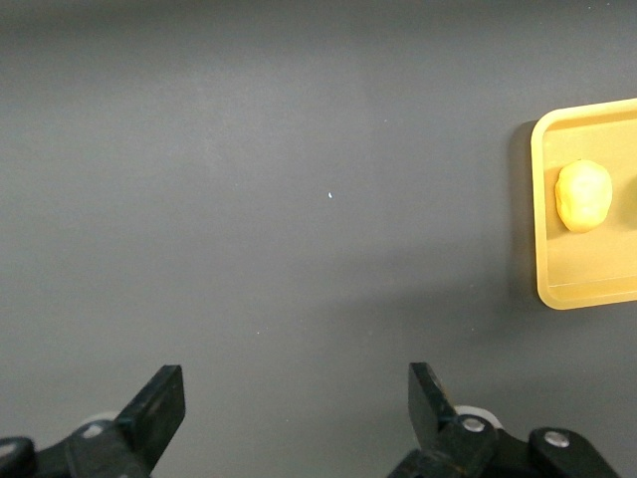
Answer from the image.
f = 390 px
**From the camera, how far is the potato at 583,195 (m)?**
0.469m

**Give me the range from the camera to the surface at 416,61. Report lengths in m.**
0.490m

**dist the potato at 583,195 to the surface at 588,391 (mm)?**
306mm

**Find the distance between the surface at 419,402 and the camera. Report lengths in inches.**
5.2in

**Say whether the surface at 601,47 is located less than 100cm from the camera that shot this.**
yep

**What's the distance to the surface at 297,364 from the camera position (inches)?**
22.0in

